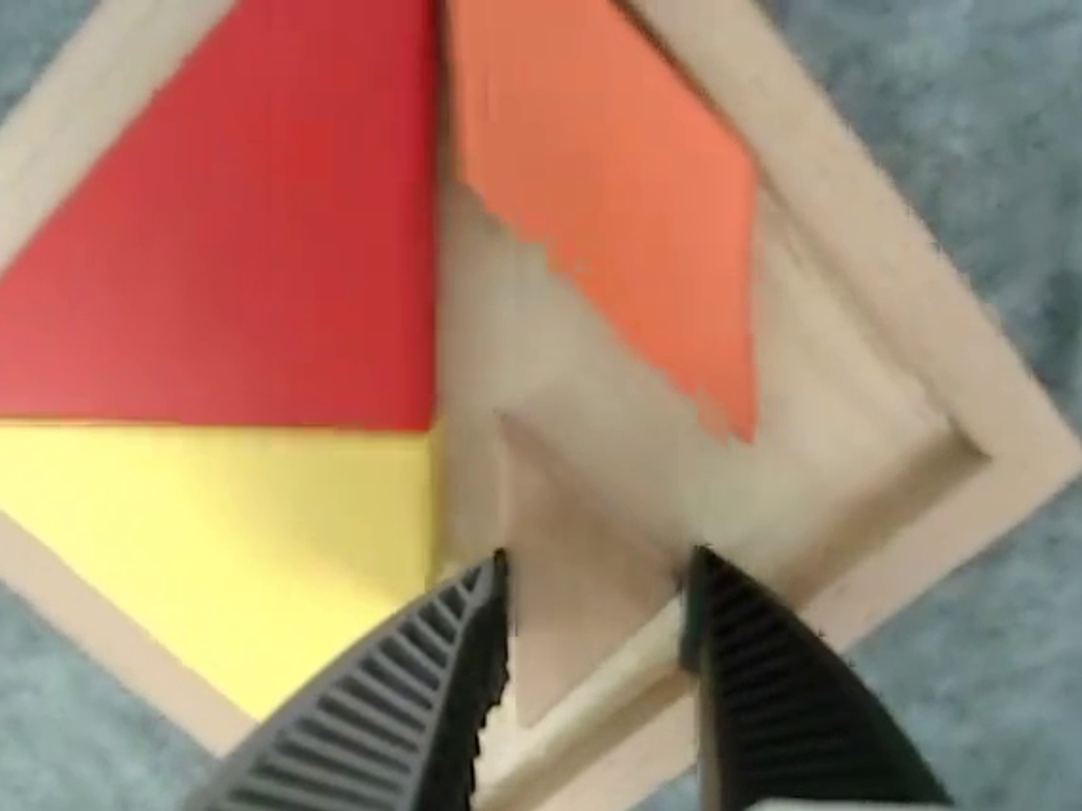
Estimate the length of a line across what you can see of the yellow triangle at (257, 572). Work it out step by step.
Physical span ≈ 5.2 cm
Edges: (69, 567), (432, 577)
Span in pixels = √((432 - 69)² + (577 - 567)²) = 363 px
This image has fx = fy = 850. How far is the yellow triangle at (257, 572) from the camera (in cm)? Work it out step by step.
Distance = focal length · physical span / span in pixels = 850 · 5.2 / 363 = 12.2 cm
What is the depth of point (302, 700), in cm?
9.3
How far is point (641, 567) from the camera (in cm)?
12.8
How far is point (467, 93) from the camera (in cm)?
10.4
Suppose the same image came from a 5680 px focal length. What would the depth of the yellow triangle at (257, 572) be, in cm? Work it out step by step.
Distance = focal length · physical span / span in pixels = 5680 · 5.2 / 363 = 81.4 cm
